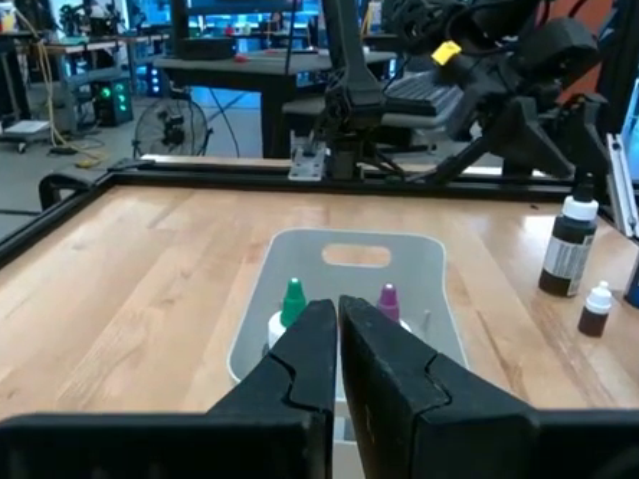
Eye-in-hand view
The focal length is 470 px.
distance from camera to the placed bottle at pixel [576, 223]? 16.9 in
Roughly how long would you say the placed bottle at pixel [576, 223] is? 4.7 in
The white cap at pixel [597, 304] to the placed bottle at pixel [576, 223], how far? 3.0 in
